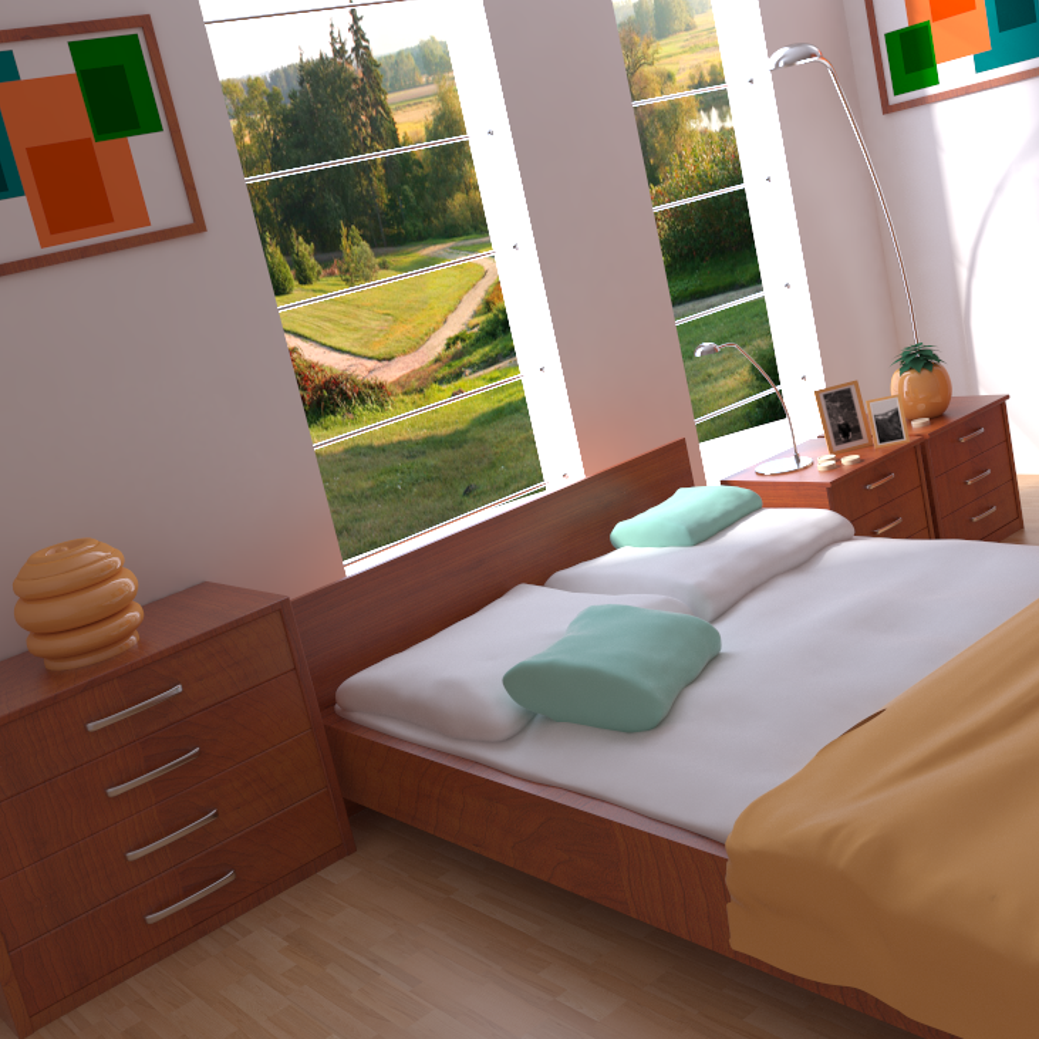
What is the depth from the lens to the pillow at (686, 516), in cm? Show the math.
Edge pixels: (611, 541), (761, 500)
Real span across the line of sight ≈ 41.6 cm
Span in the image = √((761 - 611)² + (541 - 500)²) = 156 px
Focal length ≈ 1260 px
Distance = focal length × real span / span in the image = 1260 × 41.6 / 156 = 336.0 cm
